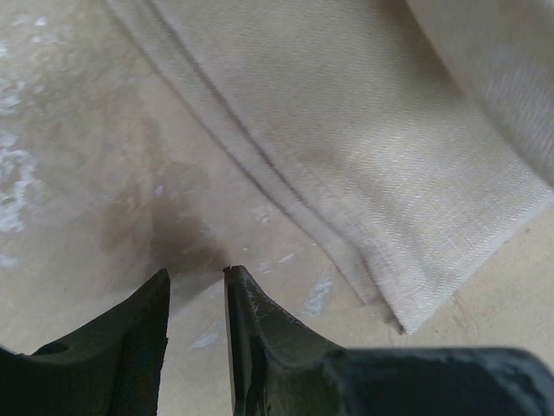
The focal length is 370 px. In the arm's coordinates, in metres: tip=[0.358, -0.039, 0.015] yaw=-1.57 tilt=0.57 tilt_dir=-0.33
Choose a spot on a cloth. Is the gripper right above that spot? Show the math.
Cloth: at (312, 81)
Spot straight below the gripper: (200, 268)
Offset right in the image: about 0.042 m
Offset up in the image: about 0.073 m
Image right, in the arm's axes = (cos(yaw), sin(yaw)) = (cos(-1.57), sin(-1.57)) = (0.001, -1.000)
Image up, in the arm's axes = (-sin(yaw), cos(yaw)) = (1.000, 0.001)
Move = offset right * image right + offset up * image up = 0.042 * (0.001, -1.000) + 0.073 * (1.000, 0.001) = (0.073, -0.042) m
Goal = tip + move = (0.358, -0.039) + (0.073, -0.042) = (0.431, -0.081) m
Length of the move = sqrt(0.073^2 + (-0.042)^2) = 0.084 m
Lined up (within 0.02 m)? 0.084 >= 0.02, so no
